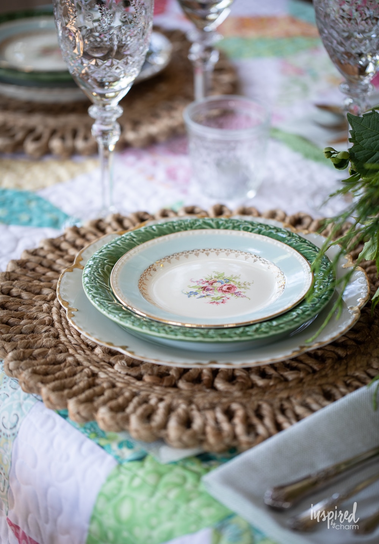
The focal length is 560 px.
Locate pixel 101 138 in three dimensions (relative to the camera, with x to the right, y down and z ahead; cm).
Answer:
(-11, -17, 70)

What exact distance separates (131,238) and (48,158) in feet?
1.44

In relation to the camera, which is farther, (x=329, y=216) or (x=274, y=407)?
(x=329, y=216)

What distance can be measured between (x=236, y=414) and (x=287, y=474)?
0.05 meters

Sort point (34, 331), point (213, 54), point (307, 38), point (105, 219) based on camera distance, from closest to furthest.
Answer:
point (34, 331) → point (105, 219) → point (213, 54) → point (307, 38)

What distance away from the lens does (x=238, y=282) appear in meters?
0.47

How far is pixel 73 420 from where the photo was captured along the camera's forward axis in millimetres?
385

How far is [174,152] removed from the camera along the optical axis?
0.91 m

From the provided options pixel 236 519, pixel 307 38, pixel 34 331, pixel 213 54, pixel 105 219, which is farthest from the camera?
pixel 307 38

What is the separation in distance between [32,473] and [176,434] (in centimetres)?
13

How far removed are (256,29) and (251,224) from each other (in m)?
0.97

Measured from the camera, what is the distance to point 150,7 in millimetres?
612

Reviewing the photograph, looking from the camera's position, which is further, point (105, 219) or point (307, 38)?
point (307, 38)

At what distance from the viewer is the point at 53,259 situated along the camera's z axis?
1.87 ft

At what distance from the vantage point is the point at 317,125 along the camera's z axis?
3.00 feet

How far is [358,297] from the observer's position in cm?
46

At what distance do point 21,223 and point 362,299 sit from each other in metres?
0.47

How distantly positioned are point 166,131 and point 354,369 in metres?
0.58

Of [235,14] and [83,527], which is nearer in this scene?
[83,527]

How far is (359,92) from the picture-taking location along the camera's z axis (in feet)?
2.28

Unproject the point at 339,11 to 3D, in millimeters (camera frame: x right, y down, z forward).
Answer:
(168, -293, 631)

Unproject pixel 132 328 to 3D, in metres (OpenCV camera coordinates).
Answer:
(-0.04, 0.04, 0.39)

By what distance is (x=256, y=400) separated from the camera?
15.6 inches
